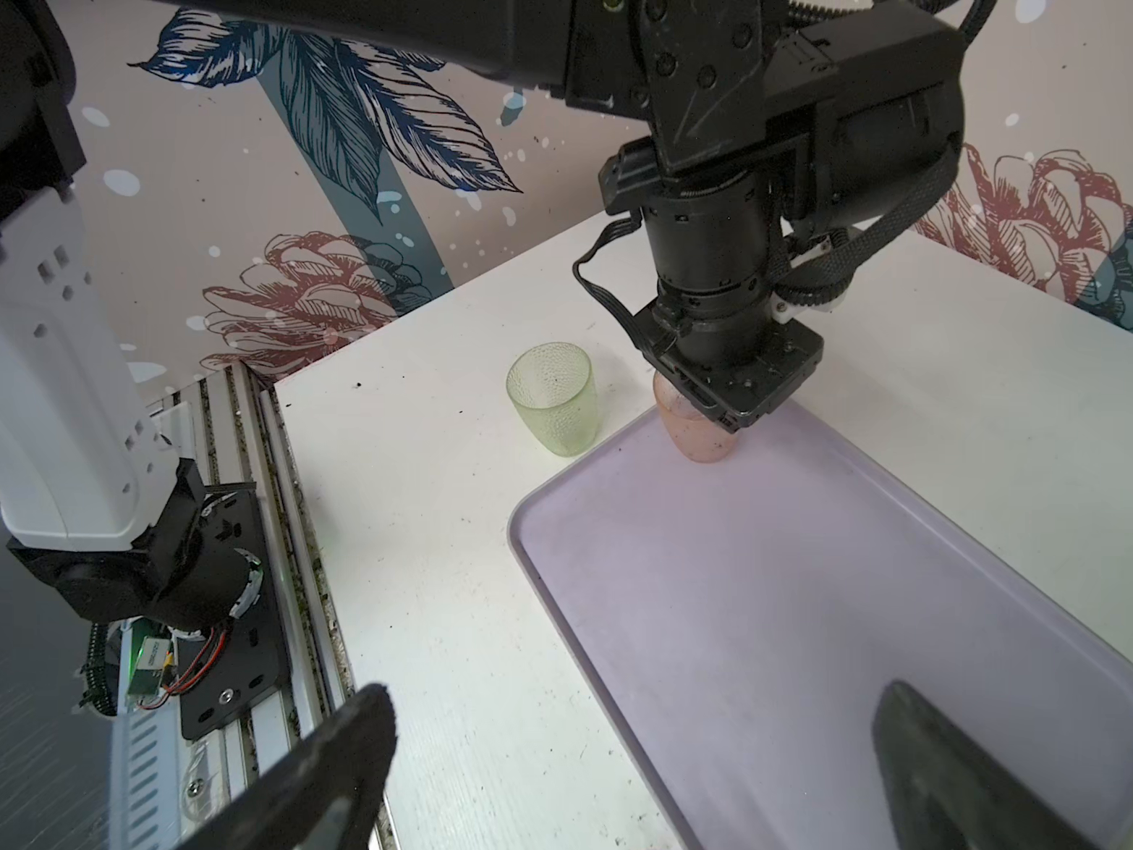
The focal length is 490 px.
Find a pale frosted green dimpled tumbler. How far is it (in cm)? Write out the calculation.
Position in the image: (548, 375)
Opposite edges: (543, 345), (562, 455)
Size in pixels = sqrt((562 - 543)^2 + (455 - 345)^2) = 112 px
Physical size: about 9.3 cm
Distance from the camera = focal length * physical size / size in pixels = 490 * 9.3 / 112 = 40.7 cm
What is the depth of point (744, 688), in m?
0.322
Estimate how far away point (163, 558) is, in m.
0.319
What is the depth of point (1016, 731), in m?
0.289
